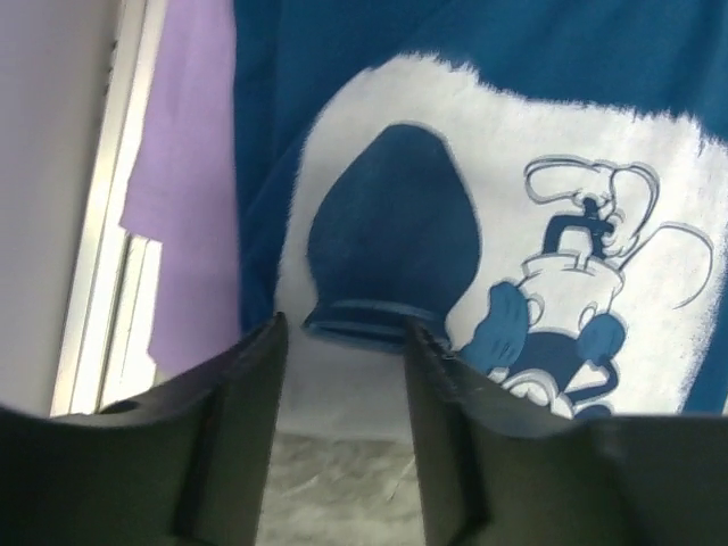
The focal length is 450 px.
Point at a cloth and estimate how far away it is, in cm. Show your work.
Position in the image: (180, 196)
Endpoints: (128, 188), (233, 186)
Apparent size = sqrt((233 - 128)^2 + (188 - 186)^2) = 105 px
Actual size ≈ 3.8 cm
Distance from the camera = focal length * actual size / apparent size = 450 * 3.8 / 105 = 16.3 cm
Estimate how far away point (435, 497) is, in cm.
8.9
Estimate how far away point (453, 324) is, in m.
0.172
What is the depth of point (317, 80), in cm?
15.7
